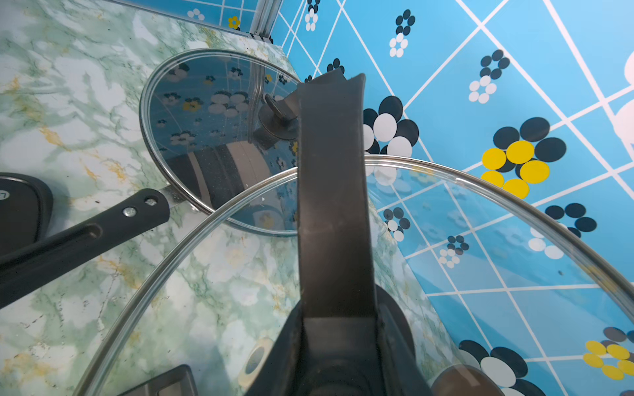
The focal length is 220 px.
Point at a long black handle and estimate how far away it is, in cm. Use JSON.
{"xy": [142, 213], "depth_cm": 20.0}
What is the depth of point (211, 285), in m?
0.28
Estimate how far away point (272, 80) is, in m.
0.40
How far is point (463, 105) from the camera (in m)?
0.38
